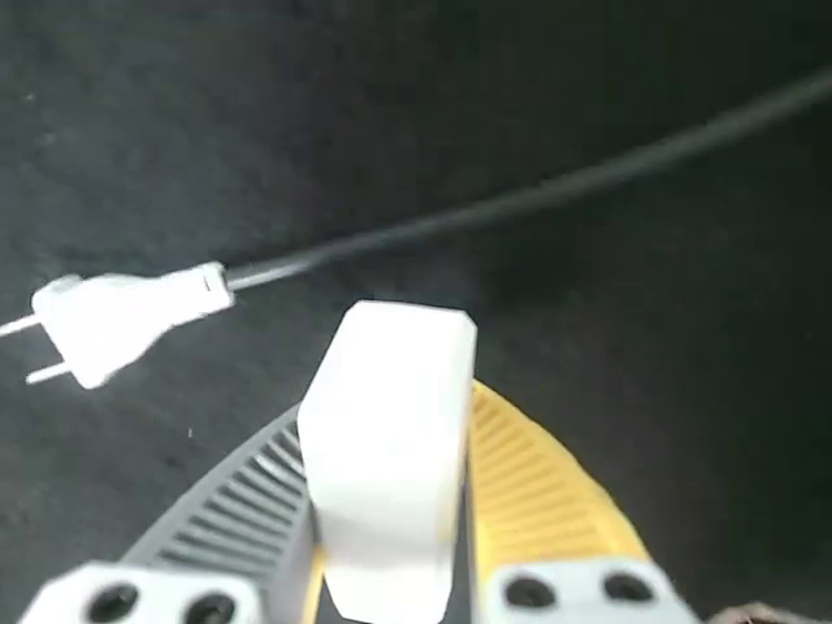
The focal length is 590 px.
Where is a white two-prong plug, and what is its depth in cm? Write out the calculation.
Position in the image: (115, 320)
Endpoints: (96, 277), (143, 354)
Apparent size = √((143 − 96)² + (354 − 277)²) = 90 px
Real size ≈ 2.1 cm
Depth = focal length × real size ÷ apparent size = 590 × 2.1 ÷ 90 = 13.8 cm
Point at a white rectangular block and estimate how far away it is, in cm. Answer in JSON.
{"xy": [388, 455], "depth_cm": 8.7}
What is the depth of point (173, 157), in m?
0.132
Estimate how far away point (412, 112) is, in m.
0.126
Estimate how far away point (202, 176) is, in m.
0.133
